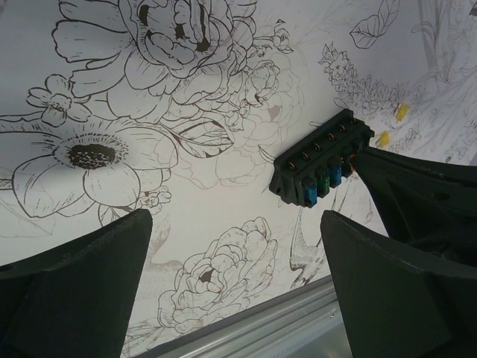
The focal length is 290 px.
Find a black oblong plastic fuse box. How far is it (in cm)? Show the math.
Pixel: (311, 167)
Edges: (279, 195), (365, 124)
Span in pixels = sqrt((365 - 279)^2 + (195 - 124)^2) = 112 px
Actual span: about 10.1 cm
Distance = focal length * actual span / span in pixels = 290 * 10.1 / 112 = 26.2 cm
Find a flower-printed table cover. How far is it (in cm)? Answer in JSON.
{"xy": [161, 106], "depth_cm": 16.6}
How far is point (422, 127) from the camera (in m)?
0.402
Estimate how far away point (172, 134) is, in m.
0.178
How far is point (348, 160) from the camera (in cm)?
25.6
